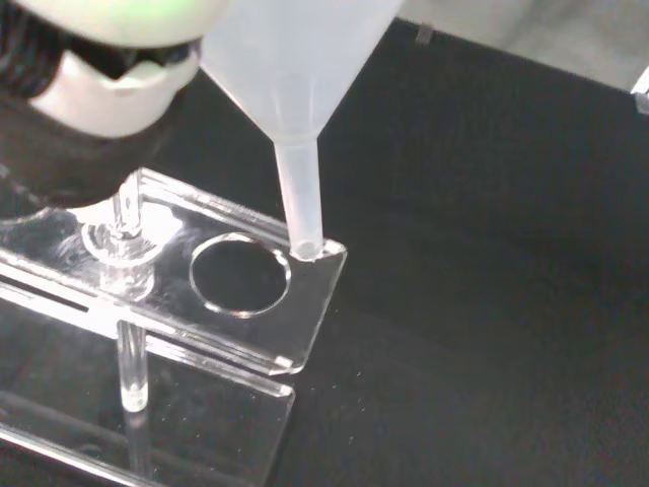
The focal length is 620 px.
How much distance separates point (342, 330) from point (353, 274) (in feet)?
0.19

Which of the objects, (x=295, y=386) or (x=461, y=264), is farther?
(x=461, y=264)

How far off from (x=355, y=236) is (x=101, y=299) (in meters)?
0.32

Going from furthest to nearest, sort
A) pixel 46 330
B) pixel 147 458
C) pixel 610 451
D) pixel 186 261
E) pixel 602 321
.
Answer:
pixel 602 321, pixel 610 451, pixel 46 330, pixel 147 458, pixel 186 261

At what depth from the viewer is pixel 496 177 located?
0.65 metres

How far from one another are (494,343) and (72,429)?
323mm

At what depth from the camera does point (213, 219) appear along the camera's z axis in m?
0.29

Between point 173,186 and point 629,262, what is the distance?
19.27 inches

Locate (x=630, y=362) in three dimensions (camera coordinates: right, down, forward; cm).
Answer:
(25.6, 10.0, 53.0)

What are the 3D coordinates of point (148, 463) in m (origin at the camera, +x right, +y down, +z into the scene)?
(-0.113, 0.139, 0.395)

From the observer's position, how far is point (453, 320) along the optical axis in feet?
1.70

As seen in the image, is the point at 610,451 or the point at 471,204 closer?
the point at 610,451

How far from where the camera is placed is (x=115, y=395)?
1.371 ft

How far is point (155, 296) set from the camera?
26.8cm

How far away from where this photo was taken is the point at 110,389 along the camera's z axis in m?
0.42

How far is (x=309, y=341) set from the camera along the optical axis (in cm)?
26.6

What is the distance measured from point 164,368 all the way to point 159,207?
0.19 m

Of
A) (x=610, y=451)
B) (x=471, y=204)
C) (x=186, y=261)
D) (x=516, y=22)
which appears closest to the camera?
(x=186, y=261)

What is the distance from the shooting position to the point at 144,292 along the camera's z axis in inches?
10.56

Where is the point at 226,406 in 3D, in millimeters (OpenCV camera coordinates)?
(-69, 112, 429)

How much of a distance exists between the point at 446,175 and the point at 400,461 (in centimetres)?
31.2

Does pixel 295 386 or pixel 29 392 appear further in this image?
pixel 295 386

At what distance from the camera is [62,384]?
16.39 inches
